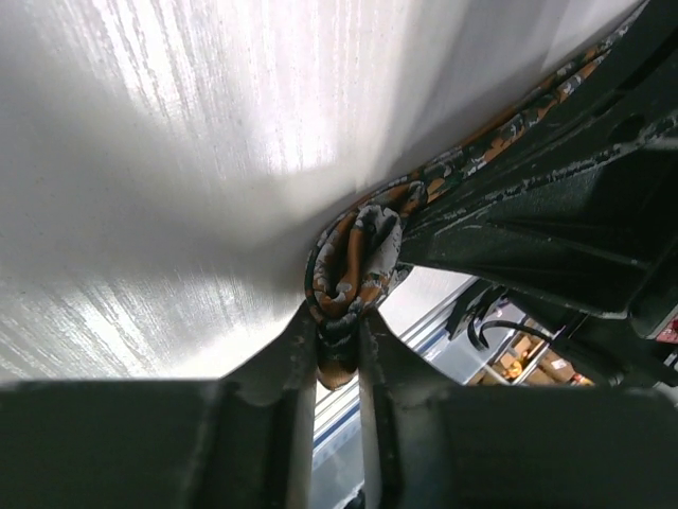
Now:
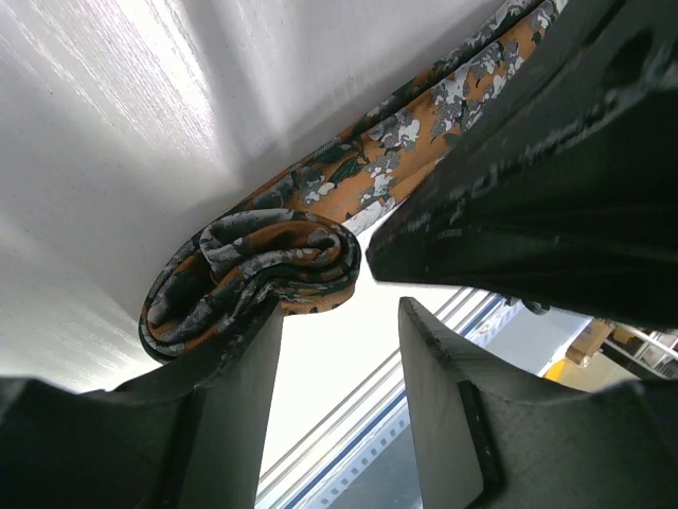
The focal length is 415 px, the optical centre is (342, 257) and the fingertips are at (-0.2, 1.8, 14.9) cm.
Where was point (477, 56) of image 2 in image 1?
[536, 104]
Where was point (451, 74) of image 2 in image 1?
[521, 112]
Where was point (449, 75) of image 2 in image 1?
[520, 112]
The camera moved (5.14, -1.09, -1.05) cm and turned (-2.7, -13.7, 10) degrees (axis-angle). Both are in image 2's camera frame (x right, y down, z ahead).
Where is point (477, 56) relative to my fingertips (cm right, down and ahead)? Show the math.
Same point in image 1: (536, 104)
Lens distortion: small
With the camera's turn undone = (536, 104) rotated by (2.7, 13.7, -10) degrees = (642, 9)
Disparity in x = 642 - 477 = 165 px
Pixels from centre = 642 - 342 = 300 px
Depth = (focal length * move right - pixels from centre * move ahead) / disparity = (415 * 5.14 - 300 * (-1.05)) / 165 = (2133.1 - (-315)) / 165 = 2448.1 / 165 = 14.8 cm
Right of the camera = (x - centre x) * depth / focal length = (477 - 342) * 14.8 / 415 = 4.8 cm
Down from the camera = (y - centre y) * depth / focal length = (56 - 257) * 14.8 / 415 = -7.2 cm
Offset = (right, down, depth) - fingertips = (4.8, -7.2, 14.8) - (-0.2, 1.8, 14.9) = (5.0, -9.0, -0.1) cm
Between the fingers? no
